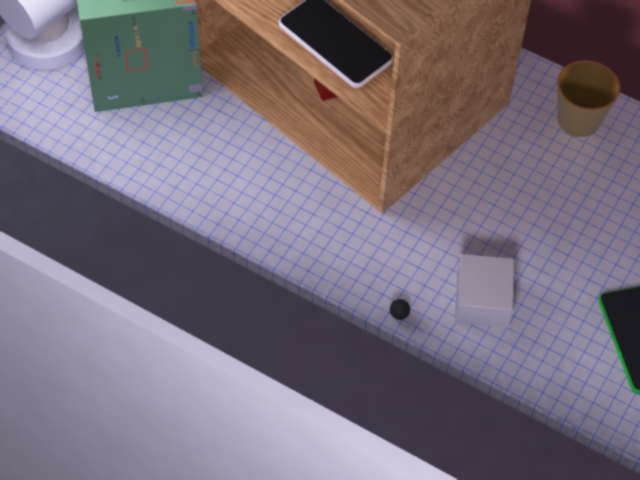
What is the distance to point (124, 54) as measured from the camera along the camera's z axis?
212.6 cm

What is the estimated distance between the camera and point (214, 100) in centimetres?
223.9

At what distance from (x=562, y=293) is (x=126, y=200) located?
62.5 cm

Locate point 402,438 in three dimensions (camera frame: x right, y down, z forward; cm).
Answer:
(16.0, 38.6, 295.5)

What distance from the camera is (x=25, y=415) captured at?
7.129 ft

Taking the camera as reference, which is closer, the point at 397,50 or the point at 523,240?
the point at 397,50

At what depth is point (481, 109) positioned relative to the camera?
217.7 cm

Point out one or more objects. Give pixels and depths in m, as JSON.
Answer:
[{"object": "cup", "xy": [585, 97], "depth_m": 2.239}]

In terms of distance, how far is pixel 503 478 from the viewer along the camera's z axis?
291.5 cm

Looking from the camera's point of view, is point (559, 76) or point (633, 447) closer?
point (633, 447)

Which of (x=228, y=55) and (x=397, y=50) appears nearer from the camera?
(x=397, y=50)

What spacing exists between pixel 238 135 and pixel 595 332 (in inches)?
22.98

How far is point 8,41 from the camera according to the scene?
2.248 metres

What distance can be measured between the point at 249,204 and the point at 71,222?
114.3cm

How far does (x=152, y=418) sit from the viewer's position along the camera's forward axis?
6.255 ft

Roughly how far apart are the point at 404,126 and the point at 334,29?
0.577ft

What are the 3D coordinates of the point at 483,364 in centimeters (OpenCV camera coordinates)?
(21.7, 16.5, 201.5)

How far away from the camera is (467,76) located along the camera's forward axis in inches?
80.95
